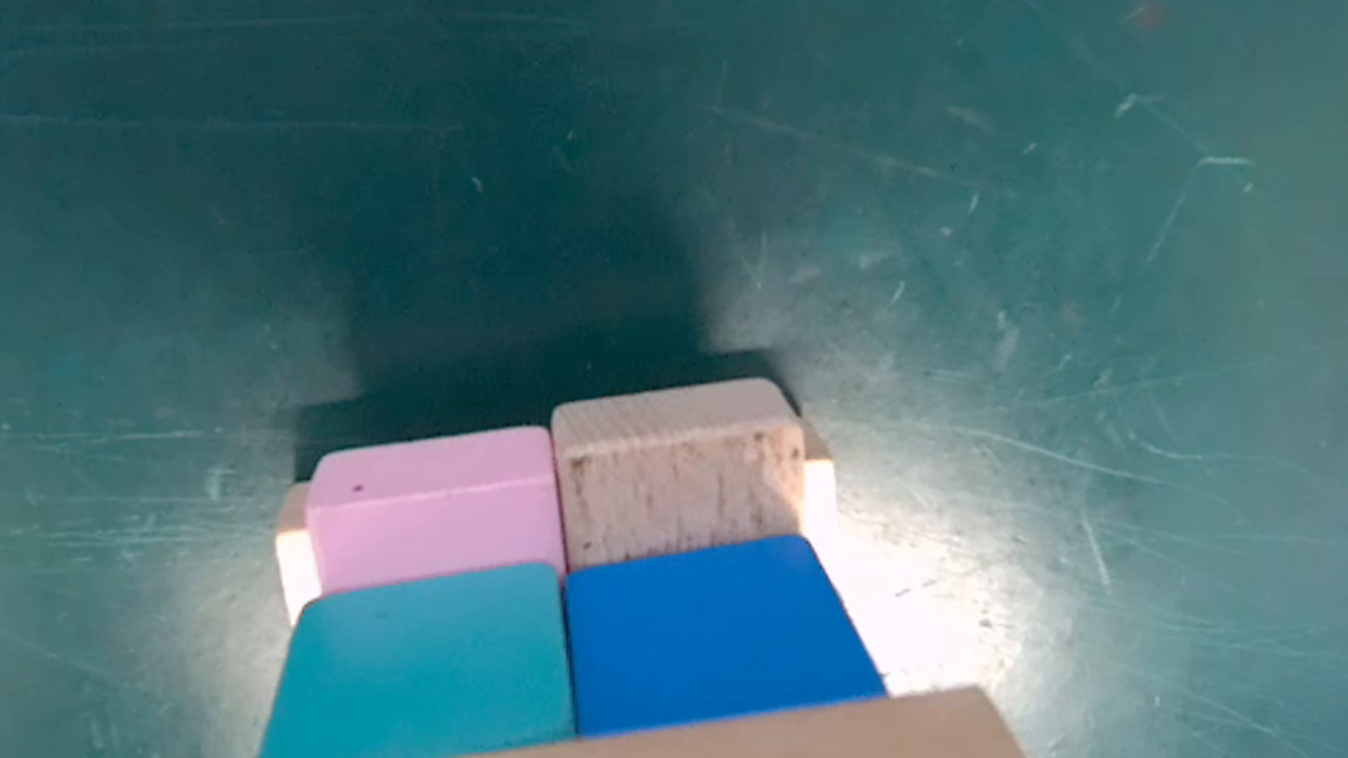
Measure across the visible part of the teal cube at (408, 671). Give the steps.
Real span ≈ 3.0 cm
Edges: (279, 691), (567, 648)
Span in pixels = √((567 - 279)² + (691 - 648)²) = 291 px
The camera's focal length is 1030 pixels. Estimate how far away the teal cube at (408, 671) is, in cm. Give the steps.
Distance from the camera = focal length × real span / span in pixels = 1030 × 3.0 / 291 = 10.6 cm
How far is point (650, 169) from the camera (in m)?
0.14
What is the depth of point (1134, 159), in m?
0.15
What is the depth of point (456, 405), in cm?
15.1
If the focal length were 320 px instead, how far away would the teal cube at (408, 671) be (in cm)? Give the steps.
Distance from the camera = focal length × real span / span in pixels = 320 × 3.0 / 291 = 3.3 cm
